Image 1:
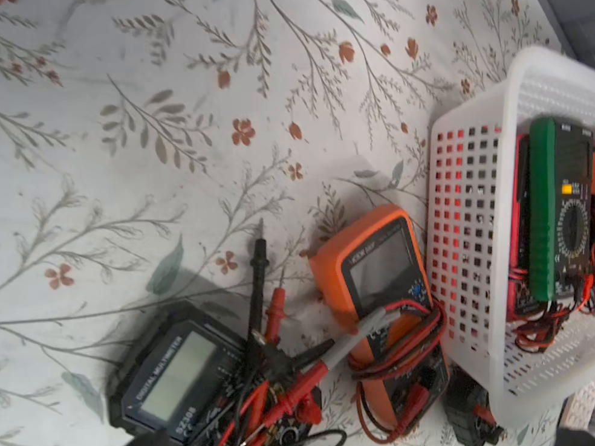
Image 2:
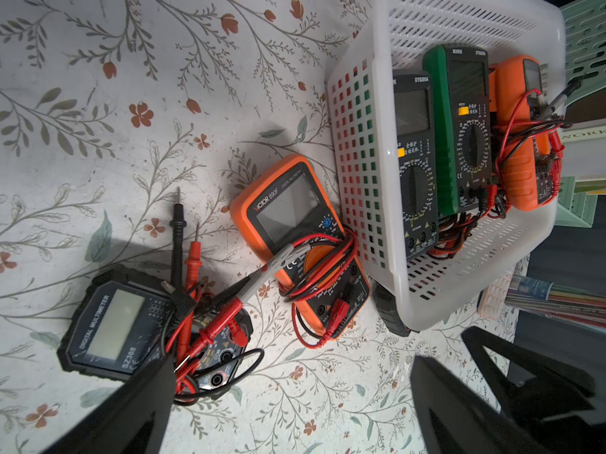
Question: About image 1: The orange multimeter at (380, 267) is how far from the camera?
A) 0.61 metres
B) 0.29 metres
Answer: B

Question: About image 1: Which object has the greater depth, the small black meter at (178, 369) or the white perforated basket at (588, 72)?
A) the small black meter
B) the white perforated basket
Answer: B

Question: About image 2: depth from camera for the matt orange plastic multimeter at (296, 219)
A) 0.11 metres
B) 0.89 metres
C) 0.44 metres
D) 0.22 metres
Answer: D

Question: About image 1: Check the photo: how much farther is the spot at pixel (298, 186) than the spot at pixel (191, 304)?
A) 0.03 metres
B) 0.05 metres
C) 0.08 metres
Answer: B

